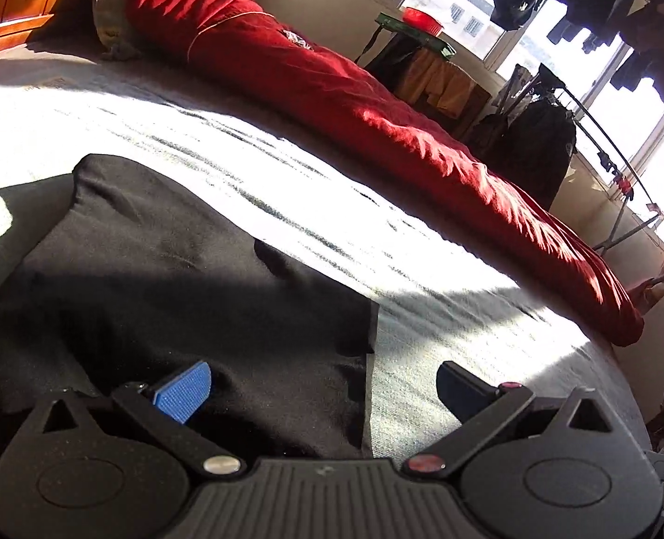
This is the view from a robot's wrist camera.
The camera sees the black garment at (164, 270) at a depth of 21 cm.
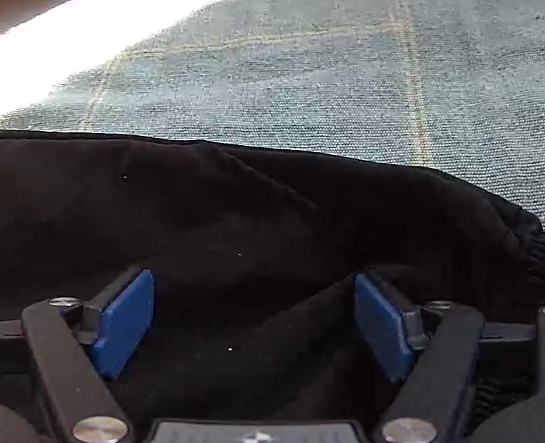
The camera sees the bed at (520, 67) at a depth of 21 cm.
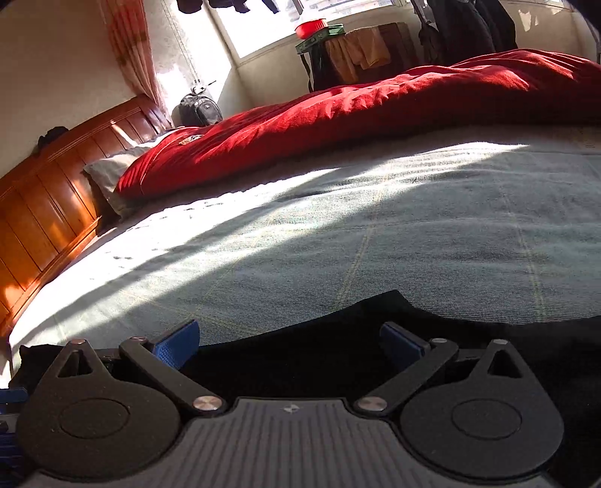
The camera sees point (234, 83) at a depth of 219 cm.
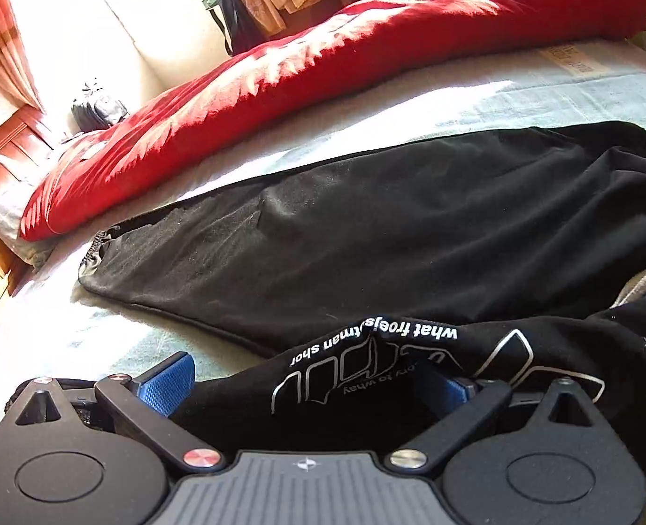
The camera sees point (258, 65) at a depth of 61 cm.
